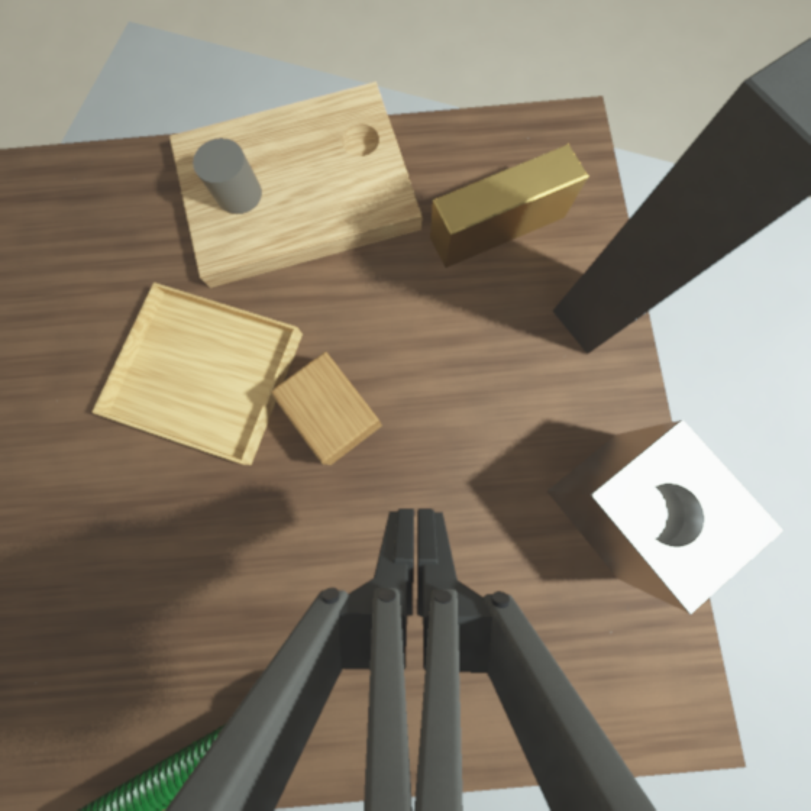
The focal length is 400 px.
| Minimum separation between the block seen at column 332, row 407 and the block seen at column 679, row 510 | 11 centimetres |
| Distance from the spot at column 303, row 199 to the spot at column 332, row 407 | 14 centimetres |
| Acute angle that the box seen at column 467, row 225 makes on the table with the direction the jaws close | 25° |
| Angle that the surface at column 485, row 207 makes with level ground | 1° |
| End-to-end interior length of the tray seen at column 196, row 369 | 10 centimetres |
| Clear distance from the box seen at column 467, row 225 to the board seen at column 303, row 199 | 1 centimetre |
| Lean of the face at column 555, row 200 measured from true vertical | 0° |
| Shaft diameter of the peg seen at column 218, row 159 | 3 centimetres |
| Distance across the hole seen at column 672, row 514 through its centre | 3 centimetres |
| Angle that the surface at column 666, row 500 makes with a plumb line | 89° |
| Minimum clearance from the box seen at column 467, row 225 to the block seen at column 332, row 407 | 10 centimetres |
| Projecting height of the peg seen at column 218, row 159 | 3 centimetres |
